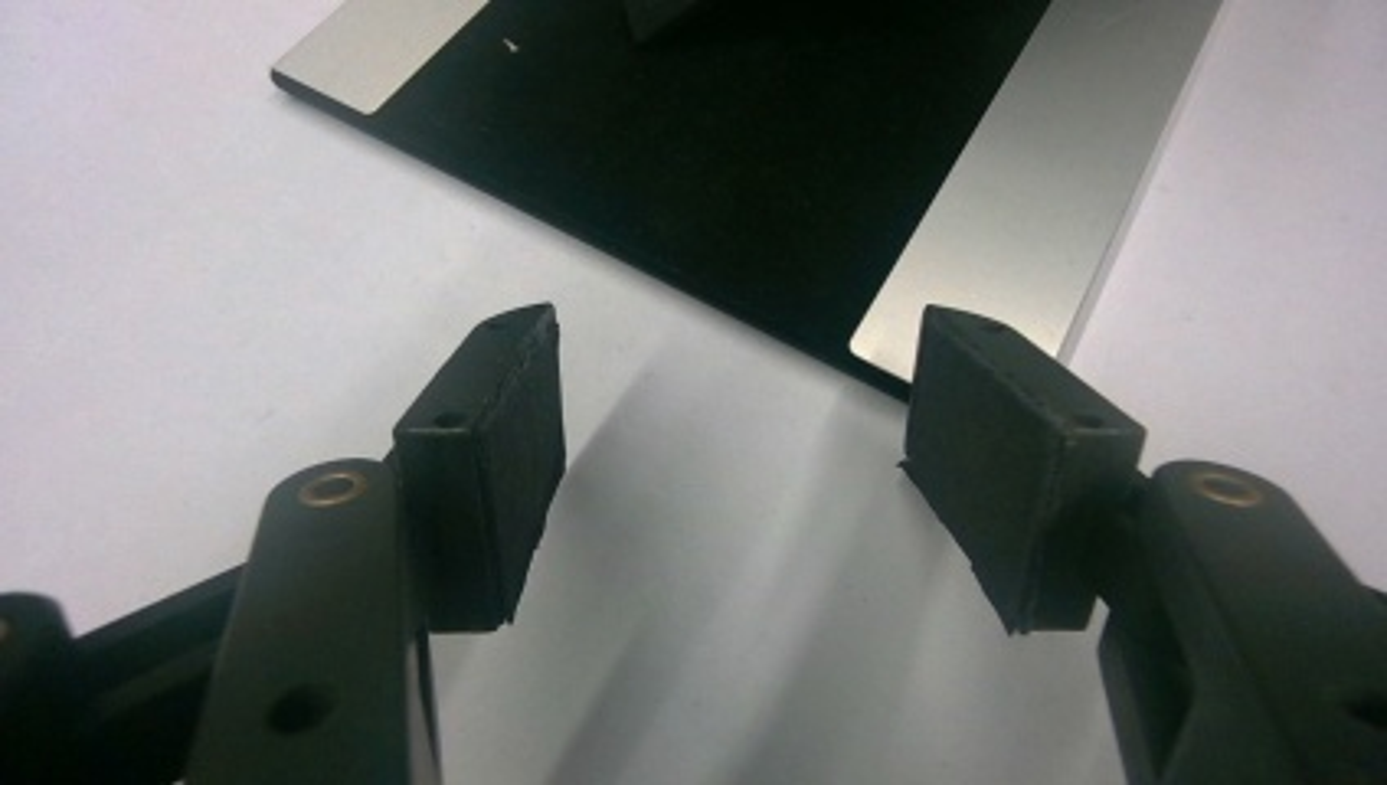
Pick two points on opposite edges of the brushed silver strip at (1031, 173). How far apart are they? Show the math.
Real size ≈ 3.2 cm
Endpoints: (972, 138), (1125, 228)
Size in pixels = sqrt((1125 - 972)^2 + (228 - 138)^2) = 178 px
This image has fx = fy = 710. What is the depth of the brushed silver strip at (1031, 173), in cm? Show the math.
Depth = focal length * real size / size in pixels = 710 * 3.2 / 178 = 12.8 cm
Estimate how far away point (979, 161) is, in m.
0.133
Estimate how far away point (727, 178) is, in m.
0.132
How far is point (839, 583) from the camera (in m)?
0.101
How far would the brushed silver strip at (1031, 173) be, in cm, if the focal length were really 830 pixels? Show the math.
Depth = focal length * real size / size in pixels = 830 * 3.2 / 178 = 14.9 cm
